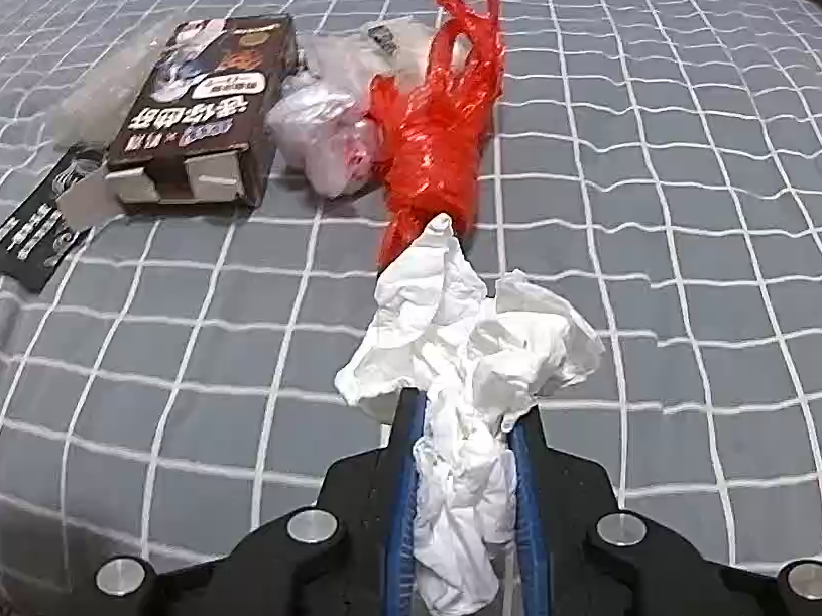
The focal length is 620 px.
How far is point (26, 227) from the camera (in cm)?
31.4
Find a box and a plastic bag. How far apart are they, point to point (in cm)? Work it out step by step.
Box: at (191, 144), depth ≈ 30.6 cm
Plastic bag: at (437, 126), depth ≈ 31.1 cm
Difference in the image plane ≈ 13.3 cm
Depth difference = 31.1 - 30.6 = 0.5 cm
Total distance = sqrt(difference in the image plane^2 + depth difference^2) = sqrt(13.3^2 + 0.5^2) = 13.3 cm
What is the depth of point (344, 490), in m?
0.085
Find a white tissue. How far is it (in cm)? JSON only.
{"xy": [482, 358], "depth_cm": 11.9}
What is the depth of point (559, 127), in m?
0.388
